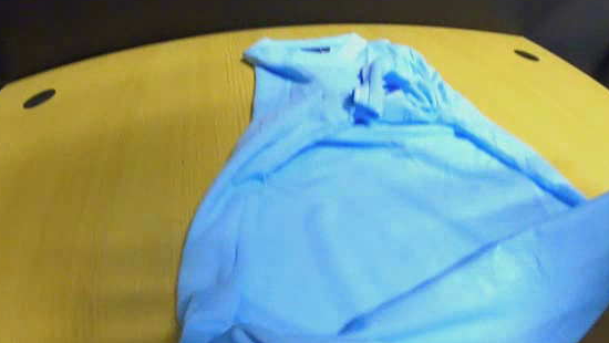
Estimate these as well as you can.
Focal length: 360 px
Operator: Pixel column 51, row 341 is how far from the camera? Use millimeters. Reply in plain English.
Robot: That's 152 millimeters.
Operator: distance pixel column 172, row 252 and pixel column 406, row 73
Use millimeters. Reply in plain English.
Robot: Somewhere around 314 millimeters.
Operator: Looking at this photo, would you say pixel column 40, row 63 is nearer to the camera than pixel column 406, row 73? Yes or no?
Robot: No.
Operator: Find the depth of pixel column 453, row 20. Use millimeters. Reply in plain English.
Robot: That's 605 millimeters.
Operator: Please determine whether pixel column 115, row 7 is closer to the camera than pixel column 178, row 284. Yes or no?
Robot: No.
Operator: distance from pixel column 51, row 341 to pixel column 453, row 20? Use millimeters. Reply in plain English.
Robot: The distance is about 789 millimeters.
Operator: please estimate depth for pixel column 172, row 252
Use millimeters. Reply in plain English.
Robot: I'd estimate 211 millimeters.
